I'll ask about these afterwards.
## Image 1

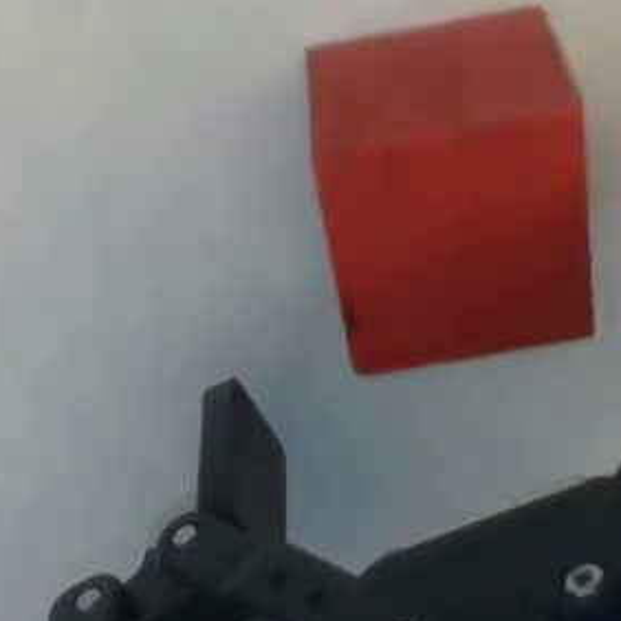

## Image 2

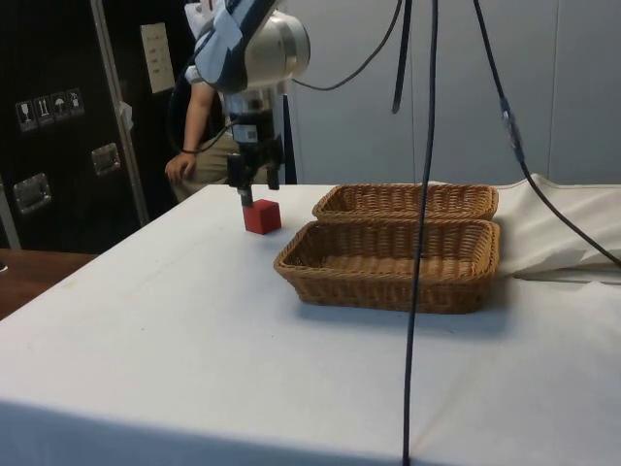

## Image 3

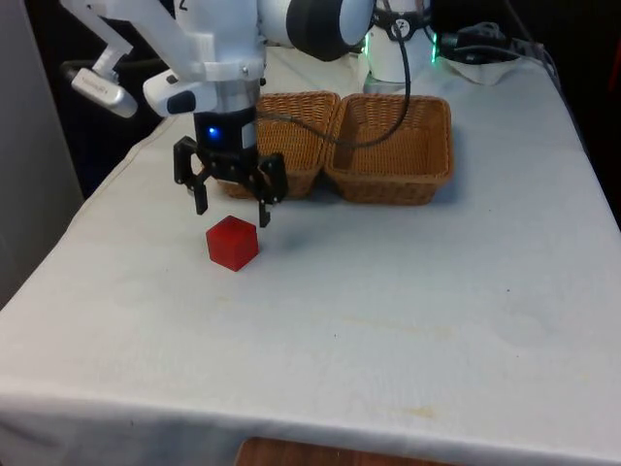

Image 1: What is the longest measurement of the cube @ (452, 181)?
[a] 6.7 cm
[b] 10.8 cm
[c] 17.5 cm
[a]
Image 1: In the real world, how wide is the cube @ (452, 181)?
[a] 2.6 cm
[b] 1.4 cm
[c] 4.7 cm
[c]
